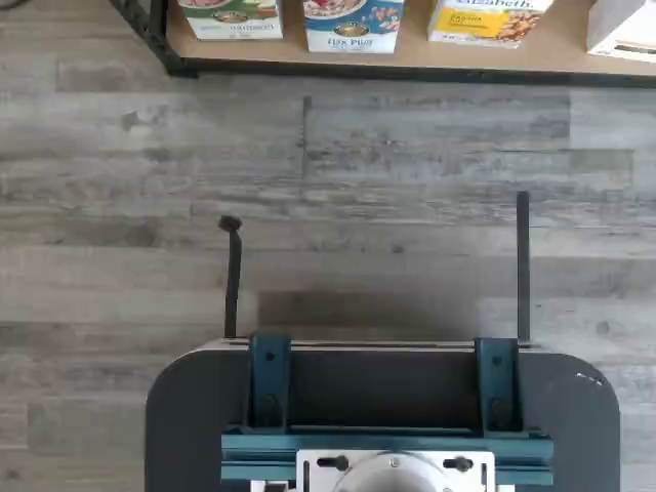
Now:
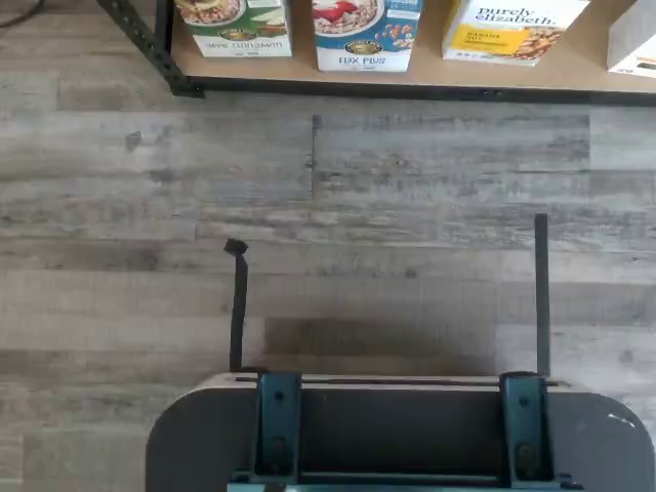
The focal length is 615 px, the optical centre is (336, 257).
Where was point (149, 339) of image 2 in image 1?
[147, 312]
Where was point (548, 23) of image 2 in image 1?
[527, 6]
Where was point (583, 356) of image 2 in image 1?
[562, 327]
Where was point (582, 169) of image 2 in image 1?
[563, 149]
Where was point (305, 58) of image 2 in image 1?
[296, 40]
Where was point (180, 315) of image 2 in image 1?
[177, 289]
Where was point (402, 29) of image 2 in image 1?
[387, 11]
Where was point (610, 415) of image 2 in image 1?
[578, 374]
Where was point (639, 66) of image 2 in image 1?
[616, 48]
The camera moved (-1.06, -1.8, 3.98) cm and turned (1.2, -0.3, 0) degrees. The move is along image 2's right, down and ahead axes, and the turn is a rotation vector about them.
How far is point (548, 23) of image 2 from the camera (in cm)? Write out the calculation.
Match in image 1: (527, 6)
Lens distortion: small
With the camera's turn undone = (527, 6) rotated by (-1.2, 0.3, 0) degrees = (529, 21)
Parallax in x = 529 - 548 = -19 px
Pixels from centre = 529 - 336 = 193 px
Depth = (focal length * move right - pixels from centre * move ahead) / parallax = (615 * (-1.06) - 193 * 3.98) / (-19) = (-651.9 - 768.14) / (-19) = -1420.04 / (-19) = 74.7 cm
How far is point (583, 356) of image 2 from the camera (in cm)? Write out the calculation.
Match in image 1: (562, 327)
Lens distortion: small
With the camera's turn undone = (562, 327) rotated by (-1.2, 0.3, 0) degrees = (566, 340)
Parallax in x = 566 - 583 = -17 px
Pixels from centre = 566 - 336 = 230 px
Depth = (focal length * move right - pixels from centre * move ahead) / parallax = (615 * (-1.06) - 230 * 3.98) / (-17) = (-651.9 - 915.4) / (-17) = -1567.3 / (-17) = 92.2 cm
